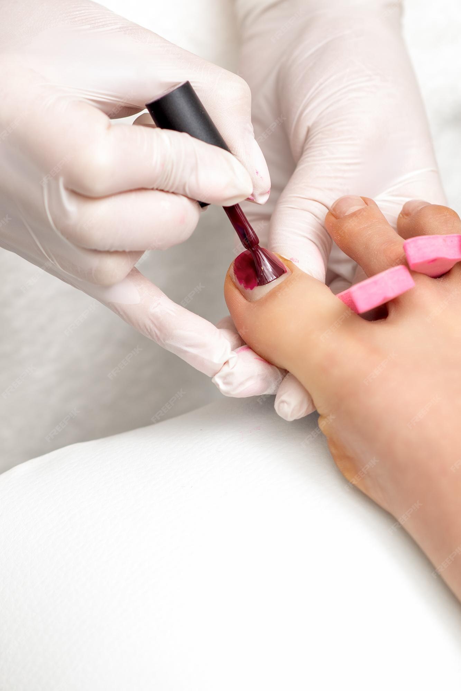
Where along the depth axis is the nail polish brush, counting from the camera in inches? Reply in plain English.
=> Depth: 8.2 in.
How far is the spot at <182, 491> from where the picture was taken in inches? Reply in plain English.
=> Approximately 7.8 in.
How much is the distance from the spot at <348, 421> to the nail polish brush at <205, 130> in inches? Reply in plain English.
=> Roughly 3.8 in in a straight line.
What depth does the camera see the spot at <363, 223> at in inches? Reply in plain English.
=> It's 9.0 in away.
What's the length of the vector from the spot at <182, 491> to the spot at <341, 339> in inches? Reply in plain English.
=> 2.5 in or so.
